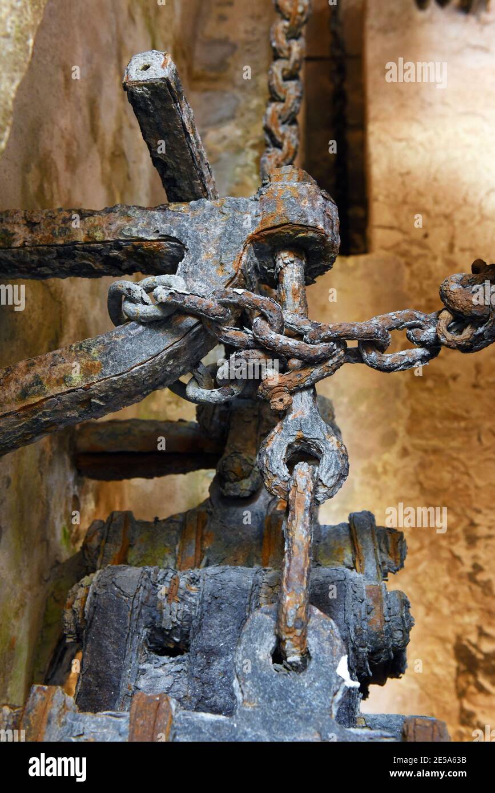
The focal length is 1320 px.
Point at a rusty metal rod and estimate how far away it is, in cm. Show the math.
Location: (296, 569)
Edge pixels: (291, 665), (302, 462)
Apparent size = sqrt((302 - 291)**2 + (665 - 462)**2) = 203 px
Real size ~ 22.0 cm
Distance = focal length * real size / apparent size = 1320 * 22.0 / 203 = 143.1 cm
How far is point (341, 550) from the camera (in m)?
1.781
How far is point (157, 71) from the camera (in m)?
1.550
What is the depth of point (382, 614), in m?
1.658
